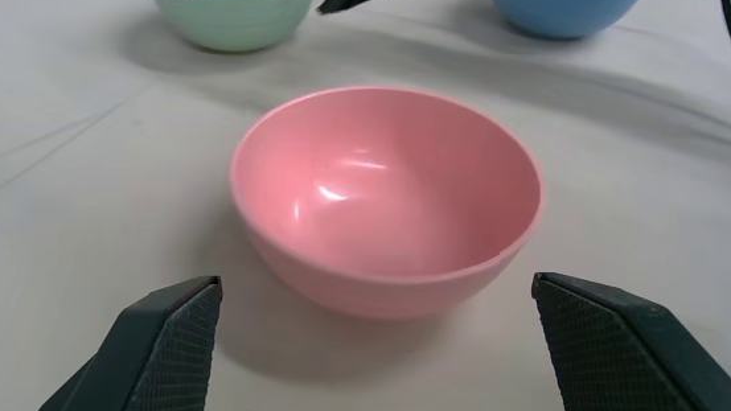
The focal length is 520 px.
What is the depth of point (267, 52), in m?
0.400
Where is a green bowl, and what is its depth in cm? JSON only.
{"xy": [255, 12], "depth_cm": 36.0}
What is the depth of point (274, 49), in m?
0.404
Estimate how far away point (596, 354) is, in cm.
7.9
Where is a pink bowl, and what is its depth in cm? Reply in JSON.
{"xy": [387, 201], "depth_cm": 27.5}
